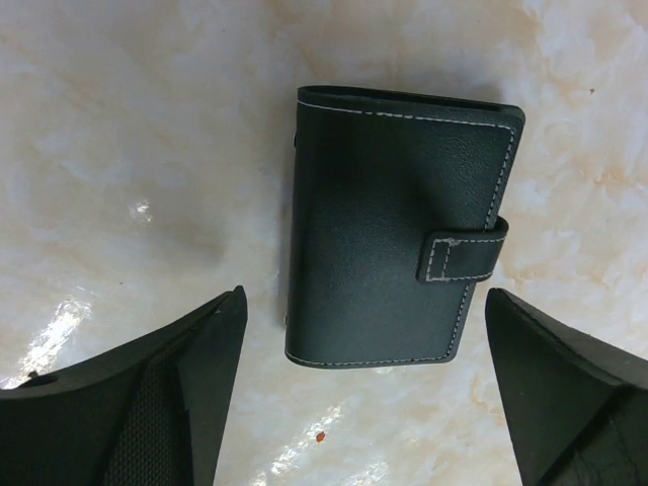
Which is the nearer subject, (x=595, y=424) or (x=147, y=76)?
(x=595, y=424)

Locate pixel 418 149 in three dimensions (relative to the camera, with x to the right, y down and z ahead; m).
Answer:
(0.030, -0.029, 0.134)

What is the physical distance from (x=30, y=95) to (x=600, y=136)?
0.200 metres

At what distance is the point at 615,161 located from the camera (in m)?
0.178

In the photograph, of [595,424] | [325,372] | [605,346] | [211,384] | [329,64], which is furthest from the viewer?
[325,372]

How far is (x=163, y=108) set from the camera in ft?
0.445

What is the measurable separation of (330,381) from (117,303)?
100 millimetres

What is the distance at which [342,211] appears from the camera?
0.141 m

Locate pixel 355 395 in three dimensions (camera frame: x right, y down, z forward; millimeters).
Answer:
(16, 77, 219)

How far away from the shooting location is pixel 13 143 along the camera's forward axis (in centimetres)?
13.3

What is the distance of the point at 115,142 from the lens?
0.452ft

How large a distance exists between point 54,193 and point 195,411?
0.085m

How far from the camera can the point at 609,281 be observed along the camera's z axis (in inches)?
8.53

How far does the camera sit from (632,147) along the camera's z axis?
0.578ft

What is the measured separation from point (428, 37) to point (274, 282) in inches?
4.11

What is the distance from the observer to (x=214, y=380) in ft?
0.386

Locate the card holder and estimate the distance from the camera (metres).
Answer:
(393, 227), 0.146 metres

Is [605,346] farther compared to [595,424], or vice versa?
[605,346]
